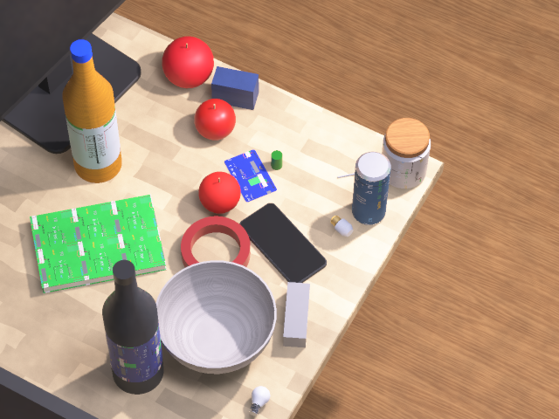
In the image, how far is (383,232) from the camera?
266.4 centimetres

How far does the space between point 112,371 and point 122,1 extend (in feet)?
2.117

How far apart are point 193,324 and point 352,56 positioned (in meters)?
1.318

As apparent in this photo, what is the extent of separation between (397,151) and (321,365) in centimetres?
34.9

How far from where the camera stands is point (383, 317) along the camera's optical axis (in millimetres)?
3413

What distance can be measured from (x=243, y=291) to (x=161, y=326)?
0.456 ft

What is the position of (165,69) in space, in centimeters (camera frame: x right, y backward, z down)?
(-18.3, -276.7, -22.5)

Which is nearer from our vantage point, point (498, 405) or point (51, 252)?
point (51, 252)

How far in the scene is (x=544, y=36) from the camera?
12.420ft

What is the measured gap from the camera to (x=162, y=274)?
2.622 metres

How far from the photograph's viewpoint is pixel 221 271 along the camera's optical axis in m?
2.561

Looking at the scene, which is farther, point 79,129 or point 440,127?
point 440,127

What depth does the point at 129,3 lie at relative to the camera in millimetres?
3827

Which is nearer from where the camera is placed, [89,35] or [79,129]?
[79,129]

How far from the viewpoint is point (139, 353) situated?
240.8 cm

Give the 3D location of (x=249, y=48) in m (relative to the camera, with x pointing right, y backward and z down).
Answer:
(-0.066, -3.762, -0.352)

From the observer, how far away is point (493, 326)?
134.03 inches
